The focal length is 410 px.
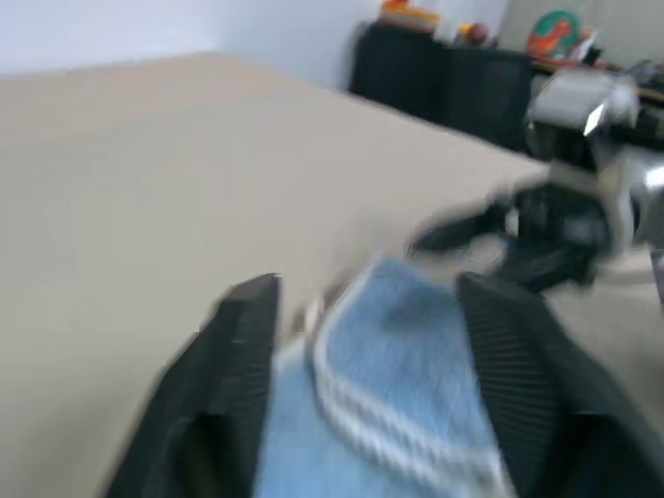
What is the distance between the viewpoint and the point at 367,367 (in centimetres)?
22.5

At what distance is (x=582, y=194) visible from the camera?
227 mm

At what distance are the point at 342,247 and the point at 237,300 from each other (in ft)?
0.773

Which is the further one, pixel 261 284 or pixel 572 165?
pixel 572 165

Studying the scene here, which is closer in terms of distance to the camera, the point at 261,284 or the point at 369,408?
the point at 261,284

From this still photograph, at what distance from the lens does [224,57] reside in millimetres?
702

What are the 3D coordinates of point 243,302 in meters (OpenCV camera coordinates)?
(-0.017, 0.010, 0.079)

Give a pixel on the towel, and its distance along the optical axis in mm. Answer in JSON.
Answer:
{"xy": [415, 342], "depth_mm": 249}

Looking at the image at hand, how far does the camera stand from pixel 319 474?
0.580ft

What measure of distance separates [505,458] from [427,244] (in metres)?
0.167

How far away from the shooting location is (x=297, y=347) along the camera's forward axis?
22.7cm

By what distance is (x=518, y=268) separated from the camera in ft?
0.679

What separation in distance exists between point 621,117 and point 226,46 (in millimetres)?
811

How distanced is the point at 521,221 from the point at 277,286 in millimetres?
184

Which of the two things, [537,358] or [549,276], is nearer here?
[537,358]

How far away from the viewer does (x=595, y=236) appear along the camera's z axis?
219 mm

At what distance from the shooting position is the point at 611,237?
0.220 metres

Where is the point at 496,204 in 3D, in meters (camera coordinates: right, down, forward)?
(0.101, -0.029, 0.251)
